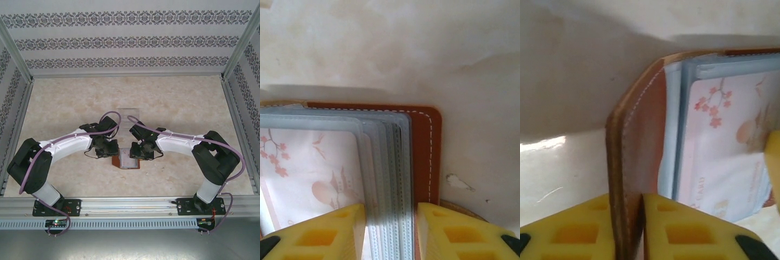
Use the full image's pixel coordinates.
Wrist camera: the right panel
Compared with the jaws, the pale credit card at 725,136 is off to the right.
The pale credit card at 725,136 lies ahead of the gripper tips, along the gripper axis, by 0.039 meters.
